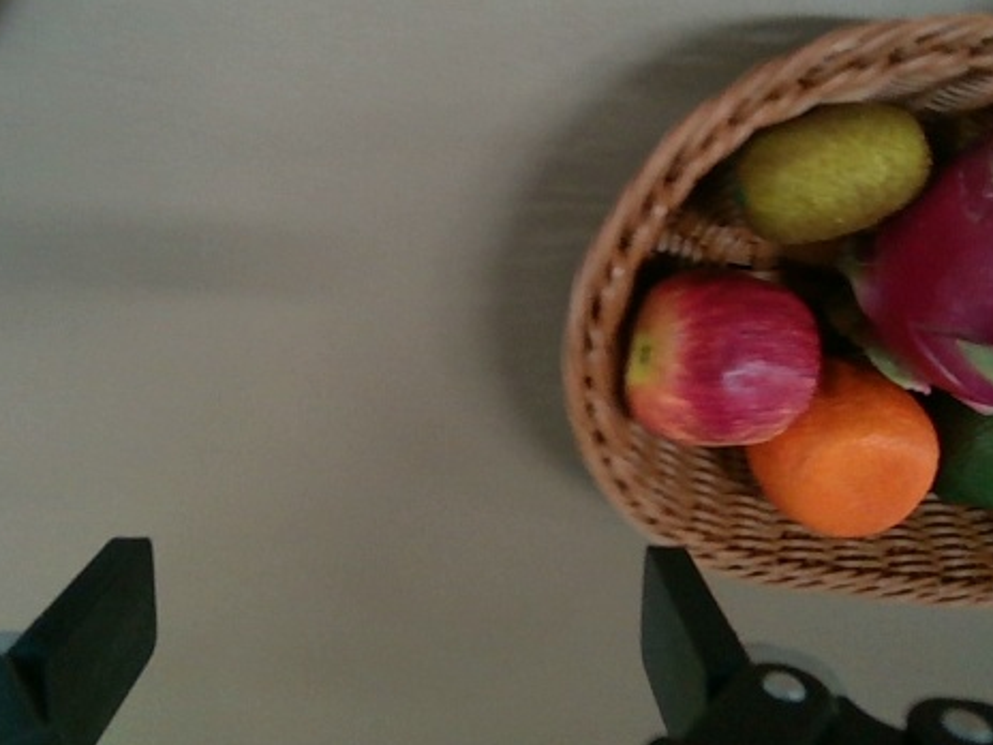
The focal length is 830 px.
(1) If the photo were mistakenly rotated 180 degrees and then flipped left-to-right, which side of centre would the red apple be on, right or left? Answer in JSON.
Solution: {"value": "right"}
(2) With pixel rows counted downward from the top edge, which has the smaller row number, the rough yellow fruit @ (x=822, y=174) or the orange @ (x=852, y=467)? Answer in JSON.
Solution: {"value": "the rough yellow fruit"}
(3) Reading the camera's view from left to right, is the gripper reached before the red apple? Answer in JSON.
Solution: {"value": "yes"}
